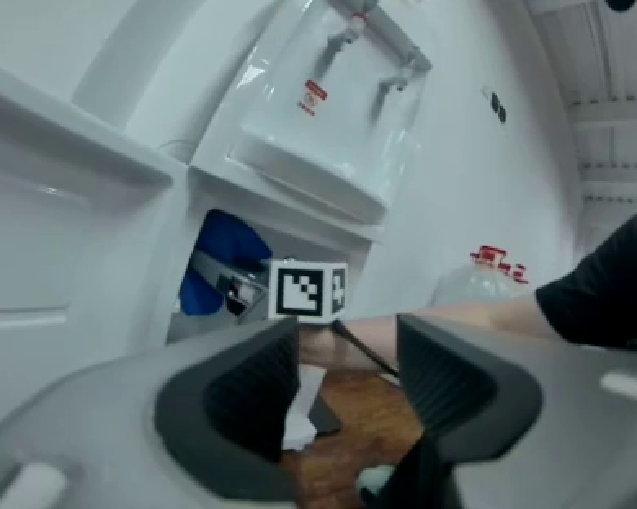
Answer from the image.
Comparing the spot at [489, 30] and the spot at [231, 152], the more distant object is the spot at [489, 30].
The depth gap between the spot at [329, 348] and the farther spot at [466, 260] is 70.3 centimetres.
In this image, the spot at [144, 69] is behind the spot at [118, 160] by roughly 16.7 centimetres.
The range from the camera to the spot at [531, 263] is 150.1 centimetres.
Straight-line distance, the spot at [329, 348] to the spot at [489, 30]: 172.4 centimetres.
